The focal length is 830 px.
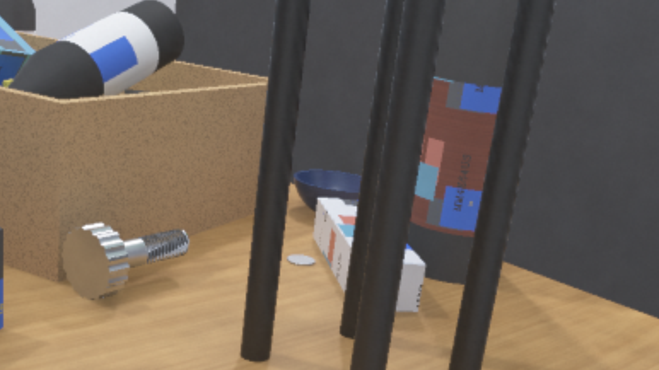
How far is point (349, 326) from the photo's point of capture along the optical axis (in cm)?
51.9

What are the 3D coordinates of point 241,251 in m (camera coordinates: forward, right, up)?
(0.664, -0.071, -0.054)

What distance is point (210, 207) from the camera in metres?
0.703

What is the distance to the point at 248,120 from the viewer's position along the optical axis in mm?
730

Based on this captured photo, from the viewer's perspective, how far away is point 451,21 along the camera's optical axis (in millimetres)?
623

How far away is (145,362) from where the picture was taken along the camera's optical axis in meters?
0.453

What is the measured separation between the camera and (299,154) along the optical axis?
52.02 inches

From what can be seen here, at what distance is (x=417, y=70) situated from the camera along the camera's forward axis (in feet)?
1.189

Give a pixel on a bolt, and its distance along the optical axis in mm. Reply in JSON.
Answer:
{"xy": [111, 258], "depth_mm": 512}

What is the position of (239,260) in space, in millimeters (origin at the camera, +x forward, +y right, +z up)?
(643, -70, -59)

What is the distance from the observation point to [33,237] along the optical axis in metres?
0.551
